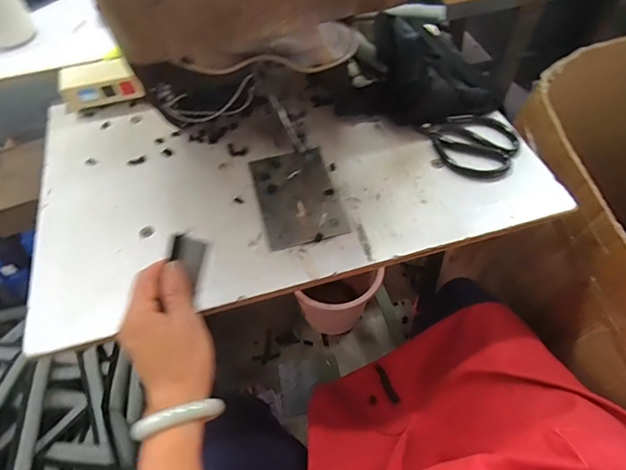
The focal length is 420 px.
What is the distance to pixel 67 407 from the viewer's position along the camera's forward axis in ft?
2.417

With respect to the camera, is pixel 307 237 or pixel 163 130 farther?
pixel 163 130

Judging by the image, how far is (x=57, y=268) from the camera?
454 mm

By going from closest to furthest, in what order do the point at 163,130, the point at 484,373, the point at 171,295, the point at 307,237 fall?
the point at 171,295 → the point at 307,237 → the point at 484,373 → the point at 163,130

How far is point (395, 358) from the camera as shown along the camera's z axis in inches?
23.77

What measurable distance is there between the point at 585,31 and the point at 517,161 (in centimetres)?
89.3

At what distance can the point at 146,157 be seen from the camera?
551 mm

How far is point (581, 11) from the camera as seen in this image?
1.093 meters

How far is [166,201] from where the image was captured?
1.679 ft

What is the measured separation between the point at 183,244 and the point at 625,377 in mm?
536

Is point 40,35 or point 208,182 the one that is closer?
point 208,182

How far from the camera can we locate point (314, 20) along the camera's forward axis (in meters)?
0.327

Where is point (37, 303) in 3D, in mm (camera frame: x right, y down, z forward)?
(-278, 69, 428)

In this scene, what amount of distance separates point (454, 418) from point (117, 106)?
0.608m

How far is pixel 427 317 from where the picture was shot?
72.3 centimetres

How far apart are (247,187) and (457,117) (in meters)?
0.286

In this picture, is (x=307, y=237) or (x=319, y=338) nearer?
(x=307, y=237)

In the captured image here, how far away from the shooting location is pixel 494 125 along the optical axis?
0.550 meters

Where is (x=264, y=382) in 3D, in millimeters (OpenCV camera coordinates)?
(-117, 353, 1019)

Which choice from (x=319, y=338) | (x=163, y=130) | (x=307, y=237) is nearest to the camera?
(x=307, y=237)

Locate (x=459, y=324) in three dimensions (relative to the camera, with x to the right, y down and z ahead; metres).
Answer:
(0.196, 0.120, 0.570)

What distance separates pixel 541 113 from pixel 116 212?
1.890ft

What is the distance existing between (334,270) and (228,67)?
8.72 inches
